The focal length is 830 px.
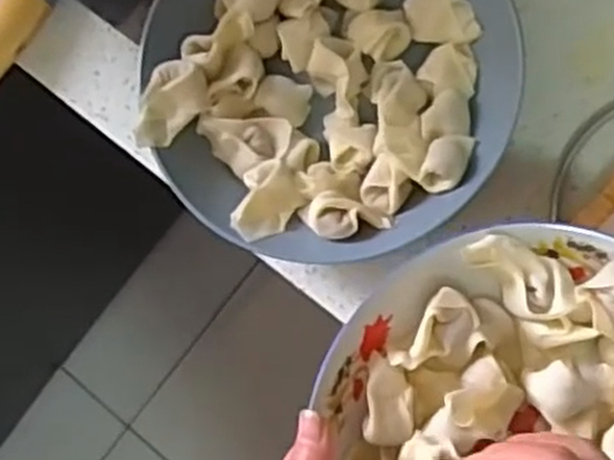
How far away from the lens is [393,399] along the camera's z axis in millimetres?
390

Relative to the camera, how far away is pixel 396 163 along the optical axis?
460 mm

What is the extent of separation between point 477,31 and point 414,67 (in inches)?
1.75

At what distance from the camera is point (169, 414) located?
4.300 feet

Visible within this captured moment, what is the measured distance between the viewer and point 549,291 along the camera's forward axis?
15.48 inches

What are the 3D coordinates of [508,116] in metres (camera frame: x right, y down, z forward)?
(0.112, -0.063, 0.455)

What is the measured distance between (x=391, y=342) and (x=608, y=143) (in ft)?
0.631

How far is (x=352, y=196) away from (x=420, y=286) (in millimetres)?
95

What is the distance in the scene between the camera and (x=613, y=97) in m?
0.486

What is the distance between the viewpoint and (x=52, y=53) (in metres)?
0.555

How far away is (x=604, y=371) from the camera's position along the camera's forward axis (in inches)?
15.31

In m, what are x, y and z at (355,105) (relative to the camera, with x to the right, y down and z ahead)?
(0.030, -0.074, 0.496)

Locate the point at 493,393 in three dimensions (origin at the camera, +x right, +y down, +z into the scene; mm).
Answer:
(87, 77, 381)

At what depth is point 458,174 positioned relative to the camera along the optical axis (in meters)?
0.449

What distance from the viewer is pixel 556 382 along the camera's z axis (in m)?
0.382

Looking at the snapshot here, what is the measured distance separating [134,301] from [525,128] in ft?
2.930

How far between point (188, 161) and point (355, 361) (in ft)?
0.557

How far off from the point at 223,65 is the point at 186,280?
0.805m
